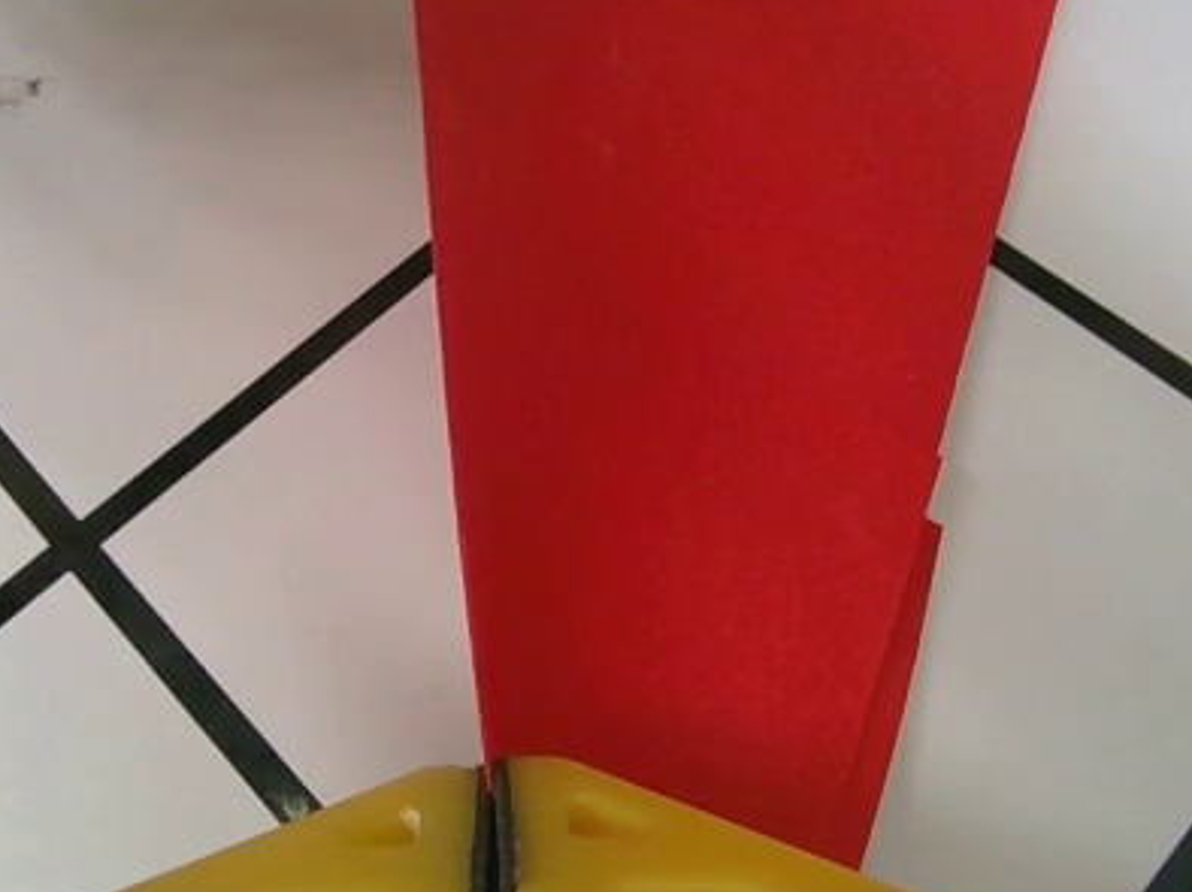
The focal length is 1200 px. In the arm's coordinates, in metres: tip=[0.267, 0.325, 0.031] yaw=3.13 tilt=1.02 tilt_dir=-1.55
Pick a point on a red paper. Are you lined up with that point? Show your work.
Red paper: pixel (730, 89)
Going straight down, the gripper lands at: (510, 877)
Gap right in the image ~ 0.028 m
Gap up in the image ~ 0.080 m
Image right, in the arm's axes = (cos(yaw), sin(yaw)) = (cos(3.13), sin(3.13)) = (-1.000, 0.012)
Image up, in the arm's axes = (-sin(yaw), cos(yaw)) = (-0.012, -1.000)
Move = gap right * image right + gap up * image up = 0.028 * (-1.000, 0.012) + 0.080 * (-0.012, -1.000) = (-0.029, -0.080) m
Target = tip + move = (0.267, 0.325) + (-0.029, -0.080) = (0.238, 0.245) m
Distance to move = sqrt((-0.029)**2 + (-0.080)**2) = 0.085 m
Lined up (within 0.02 m)? 0.085 >= 0.02, so no
